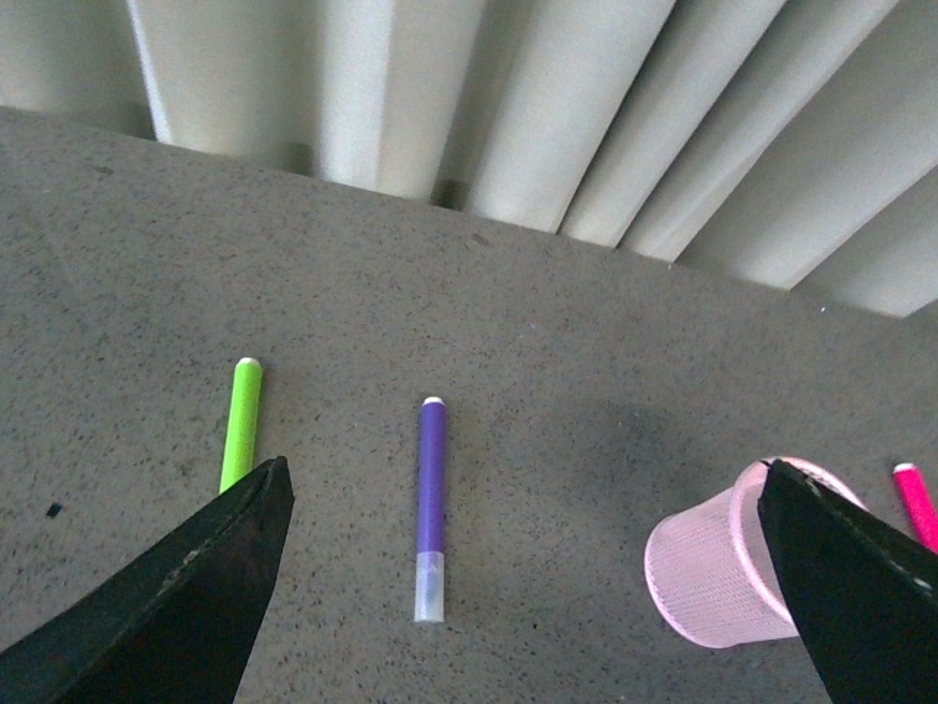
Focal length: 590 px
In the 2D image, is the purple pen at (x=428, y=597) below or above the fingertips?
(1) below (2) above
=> (1)
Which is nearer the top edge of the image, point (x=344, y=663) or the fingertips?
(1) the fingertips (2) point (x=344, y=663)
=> (1)
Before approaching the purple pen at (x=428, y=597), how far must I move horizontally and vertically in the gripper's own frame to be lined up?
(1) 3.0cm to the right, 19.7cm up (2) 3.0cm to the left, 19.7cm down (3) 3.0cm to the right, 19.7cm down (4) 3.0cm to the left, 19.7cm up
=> (2)
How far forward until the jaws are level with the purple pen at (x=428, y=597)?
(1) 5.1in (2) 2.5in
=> (1)
